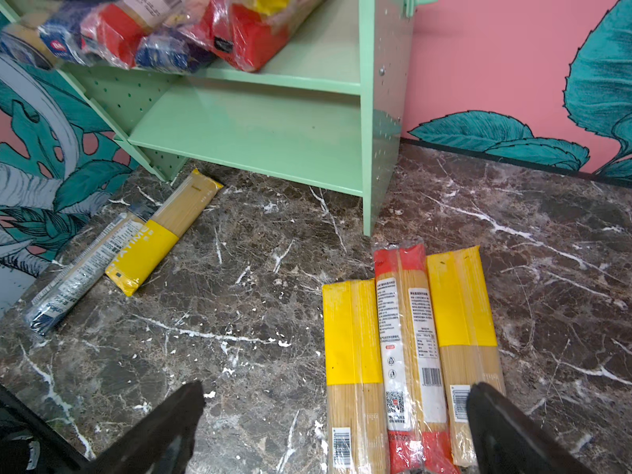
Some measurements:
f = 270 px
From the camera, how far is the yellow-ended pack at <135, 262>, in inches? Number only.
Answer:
19.7
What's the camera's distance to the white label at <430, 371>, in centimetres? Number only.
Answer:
35.3
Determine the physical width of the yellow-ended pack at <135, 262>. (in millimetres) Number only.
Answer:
70
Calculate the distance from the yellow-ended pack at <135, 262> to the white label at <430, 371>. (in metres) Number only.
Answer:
0.538
